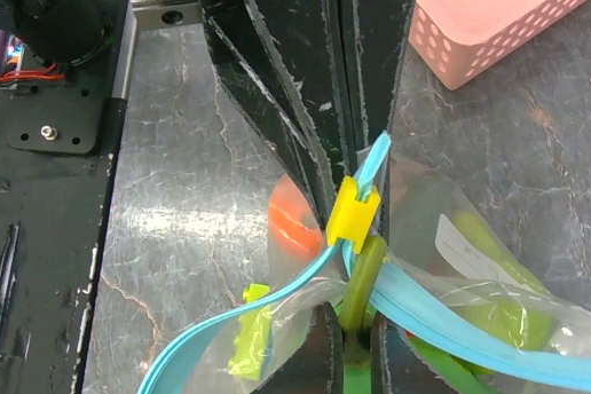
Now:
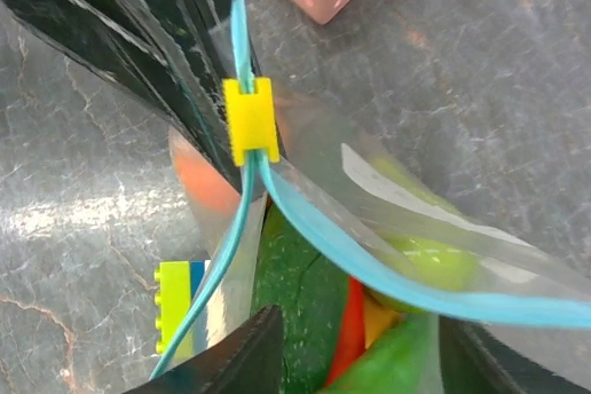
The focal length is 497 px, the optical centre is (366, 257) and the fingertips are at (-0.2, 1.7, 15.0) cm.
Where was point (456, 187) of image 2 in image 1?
[555, 270]
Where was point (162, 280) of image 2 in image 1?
[248, 299]
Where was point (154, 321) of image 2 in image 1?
[233, 337]
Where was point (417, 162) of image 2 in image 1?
[519, 237]
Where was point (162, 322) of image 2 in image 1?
[239, 340]
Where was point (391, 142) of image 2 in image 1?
[495, 213]
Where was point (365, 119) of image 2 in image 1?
[475, 186]
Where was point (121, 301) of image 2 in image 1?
[208, 311]
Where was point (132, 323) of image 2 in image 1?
[213, 334]
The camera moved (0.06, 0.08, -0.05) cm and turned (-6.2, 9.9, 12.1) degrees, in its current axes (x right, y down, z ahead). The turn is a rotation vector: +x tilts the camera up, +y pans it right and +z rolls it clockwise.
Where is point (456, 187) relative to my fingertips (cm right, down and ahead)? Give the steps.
In image 1: (555, 270)
Lens distortion: small
Without the rotation = (555, 270) rotated by (6.2, -9.9, -12.1) degrees = (456, 188)
Shift in y = 188 - 187 = 1 px, too small to triangulate
Estimated depth: about 39.3 cm
Right of the camera = (x - centre x) * depth / focal length = (456 - 366) * 39.3 / 497 = 7.1 cm
Down from the camera = (y - centre y) * depth / focal length = (187 - 257) * 39.3 / 497 = -5.5 cm
Offset = (right, down, depth) - fingertips = (7.1, -5.5, 39.3) - (-0.2, 1.7, 15.0) = (7.3, -7.2, 24.3) cm
Between the fingers? no
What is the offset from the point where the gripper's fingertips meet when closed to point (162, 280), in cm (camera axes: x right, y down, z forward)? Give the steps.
In image 1: (248, 299)
Lens distortion: small
Without the rotation = (248, 299) rotated by (6.2, -9.9, -12.1) degrees = (161, 281)
Shift in x = 161 - 162 = -1 px, too small to triangulate
Estimated depth: about 32.3 cm
Right of the camera = (x - centre x) * depth / focal length = (162 - 366) * 32.3 / 497 = -13.3 cm
Down from the camera = (y - centre y) * depth / focal length = (280 - 257) * 32.3 / 497 = 1.5 cm
Offset = (right, down, depth) - fingertips = (-13.3, 1.5, 32.3) - (-0.2, 1.7, 15.0) = (-13.1, -0.2, 17.3) cm
Between the fingers? no
